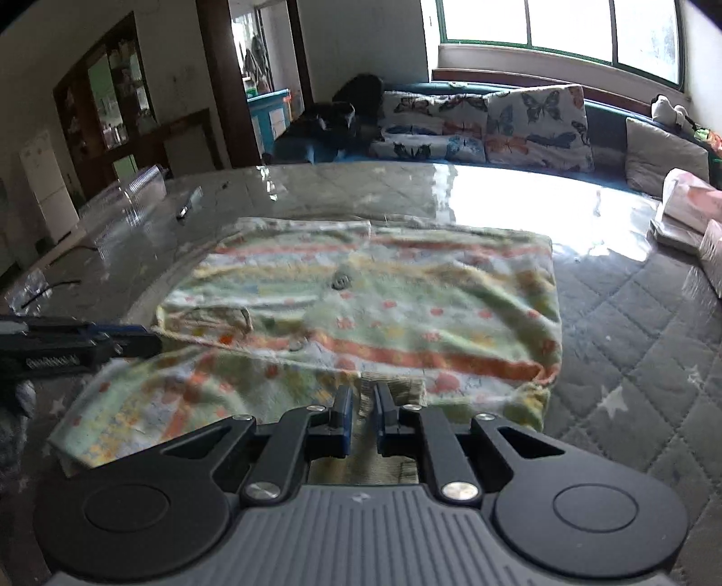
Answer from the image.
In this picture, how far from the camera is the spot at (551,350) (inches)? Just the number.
7

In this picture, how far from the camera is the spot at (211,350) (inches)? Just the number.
8

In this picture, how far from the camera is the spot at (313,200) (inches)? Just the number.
16

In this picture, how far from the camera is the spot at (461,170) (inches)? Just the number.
18

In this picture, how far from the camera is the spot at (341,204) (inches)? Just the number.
16

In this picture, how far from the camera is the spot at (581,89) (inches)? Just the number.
47

